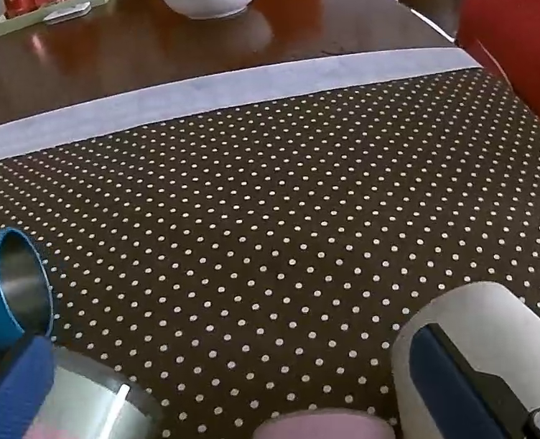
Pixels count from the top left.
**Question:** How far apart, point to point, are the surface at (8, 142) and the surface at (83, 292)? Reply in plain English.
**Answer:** Approximately 10.0 inches.

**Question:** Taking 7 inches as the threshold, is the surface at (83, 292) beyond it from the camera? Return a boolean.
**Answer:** true

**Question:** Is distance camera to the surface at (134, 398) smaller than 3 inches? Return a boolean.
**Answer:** false

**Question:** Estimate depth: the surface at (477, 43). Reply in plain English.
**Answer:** Around 22.7 inches.

